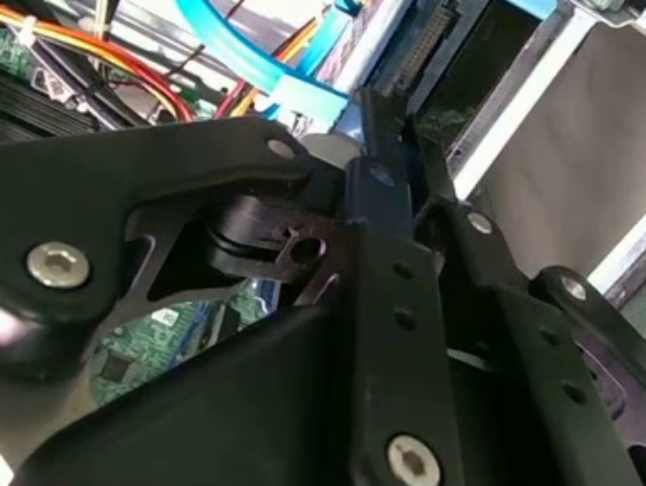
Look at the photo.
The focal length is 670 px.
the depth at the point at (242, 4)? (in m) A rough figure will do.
around 0.30m

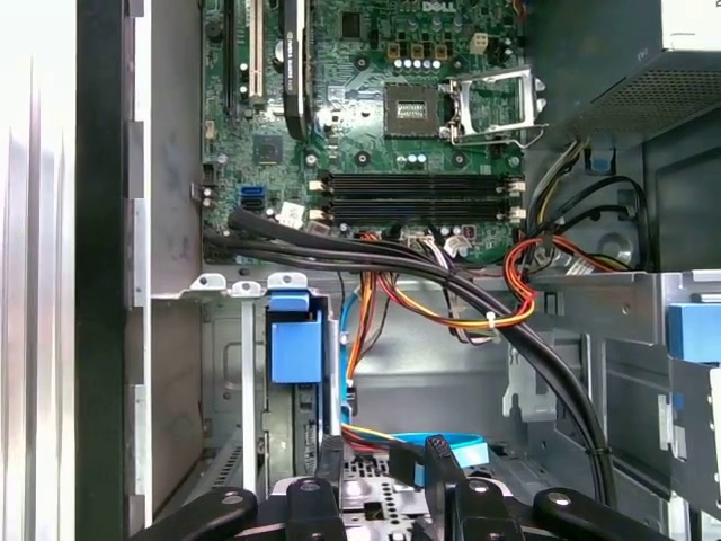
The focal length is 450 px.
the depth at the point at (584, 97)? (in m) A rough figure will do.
around 0.27m

